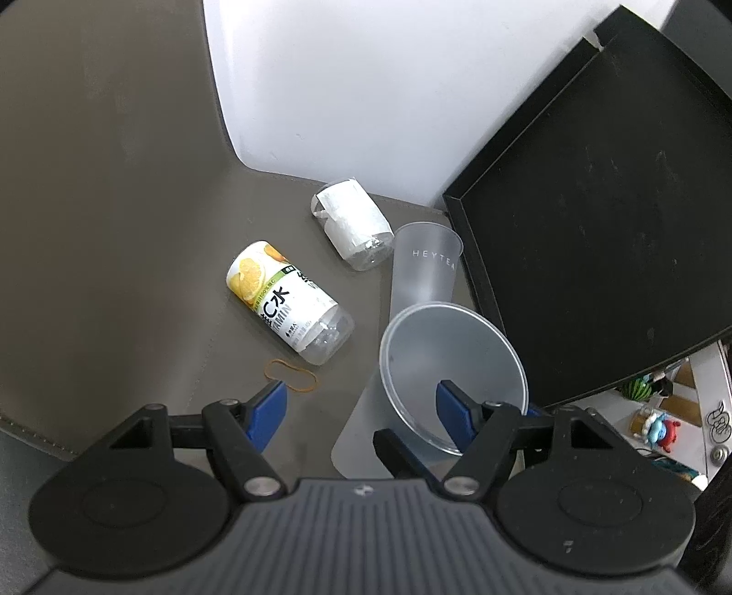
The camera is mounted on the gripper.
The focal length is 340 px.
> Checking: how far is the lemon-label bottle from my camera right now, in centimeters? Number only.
31.3
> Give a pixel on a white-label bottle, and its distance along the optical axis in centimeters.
<352, 224>, 38.5 cm
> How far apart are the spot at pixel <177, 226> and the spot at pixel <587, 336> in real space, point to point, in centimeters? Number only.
45.0
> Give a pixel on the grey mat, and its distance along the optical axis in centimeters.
<115, 229>, 21.4 cm
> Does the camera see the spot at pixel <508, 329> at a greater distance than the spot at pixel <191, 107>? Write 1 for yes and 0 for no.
1
